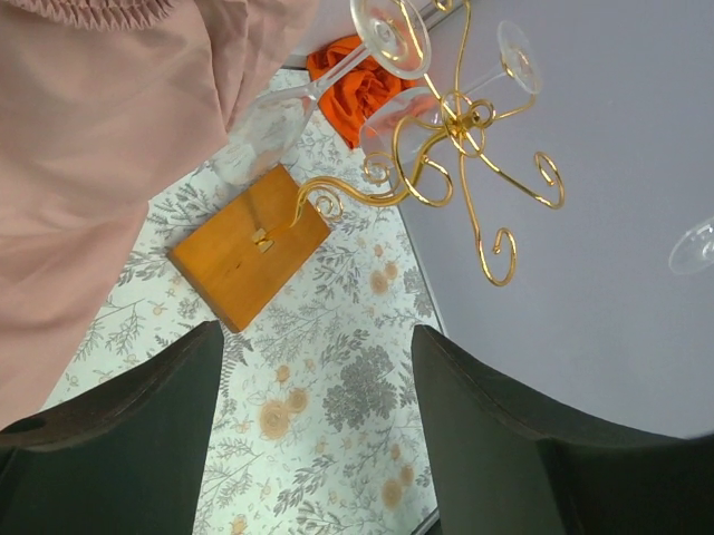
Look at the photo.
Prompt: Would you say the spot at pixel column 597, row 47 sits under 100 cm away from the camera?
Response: Yes

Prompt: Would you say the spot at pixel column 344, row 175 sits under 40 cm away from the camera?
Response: No

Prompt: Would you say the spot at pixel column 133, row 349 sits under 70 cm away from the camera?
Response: Yes

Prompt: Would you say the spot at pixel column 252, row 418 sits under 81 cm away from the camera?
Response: Yes

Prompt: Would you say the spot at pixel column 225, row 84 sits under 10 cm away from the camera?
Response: No

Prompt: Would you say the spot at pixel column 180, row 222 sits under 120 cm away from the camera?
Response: Yes

